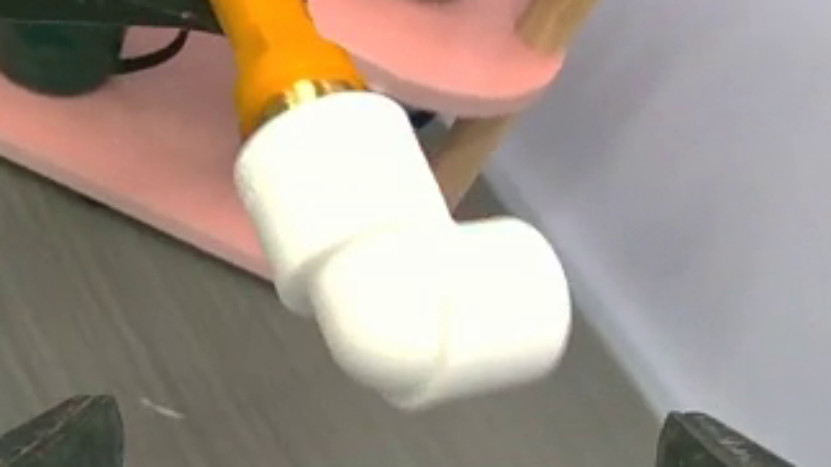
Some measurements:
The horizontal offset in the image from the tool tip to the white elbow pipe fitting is 0.3 in to the right.
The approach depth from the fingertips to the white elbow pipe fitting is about 1.3 in.
